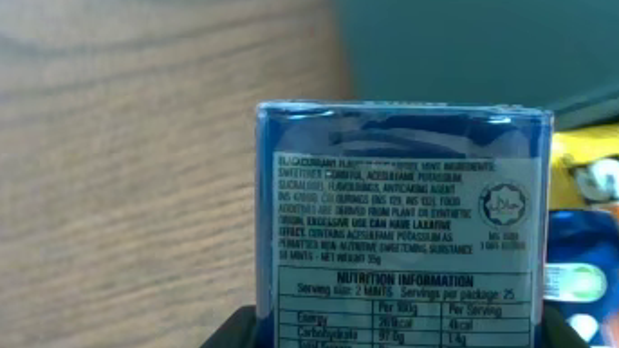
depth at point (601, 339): 15.3 centimeters.
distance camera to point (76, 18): 29.4 centimeters.
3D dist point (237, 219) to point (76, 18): 12.8 centimeters.
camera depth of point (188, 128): 27.2 centimeters.
